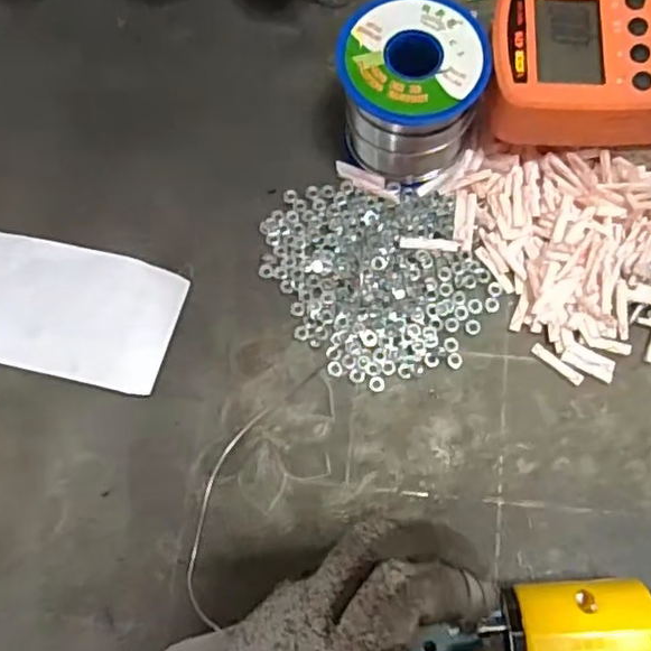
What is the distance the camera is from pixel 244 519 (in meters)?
0.300

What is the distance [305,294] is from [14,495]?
0.505 feet

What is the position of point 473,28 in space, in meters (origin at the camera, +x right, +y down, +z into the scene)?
(0.066, -0.129, 0.297)

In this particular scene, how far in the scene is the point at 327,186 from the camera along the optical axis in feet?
1.130

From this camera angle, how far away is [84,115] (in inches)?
14.36

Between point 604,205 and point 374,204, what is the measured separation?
109mm

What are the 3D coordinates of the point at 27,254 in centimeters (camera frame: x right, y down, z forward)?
(-13.8, -3.3, 33.6)

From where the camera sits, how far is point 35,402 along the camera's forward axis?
1.047 ft

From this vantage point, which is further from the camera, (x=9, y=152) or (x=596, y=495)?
(x=9, y=152)

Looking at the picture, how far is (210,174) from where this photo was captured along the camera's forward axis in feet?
1.162

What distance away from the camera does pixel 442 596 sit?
0.213 meters

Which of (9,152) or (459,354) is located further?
(9,152)

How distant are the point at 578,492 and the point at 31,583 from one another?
0.774 feet

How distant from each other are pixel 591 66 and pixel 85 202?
242 millimetres

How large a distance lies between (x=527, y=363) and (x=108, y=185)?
222mm

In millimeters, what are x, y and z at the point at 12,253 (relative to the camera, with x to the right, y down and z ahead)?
(-145, -33, 338)

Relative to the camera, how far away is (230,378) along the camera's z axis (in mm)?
320

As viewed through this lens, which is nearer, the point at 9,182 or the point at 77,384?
the point at 77,384

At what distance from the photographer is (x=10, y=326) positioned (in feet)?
1.070

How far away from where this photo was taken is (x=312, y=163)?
1.155 ft
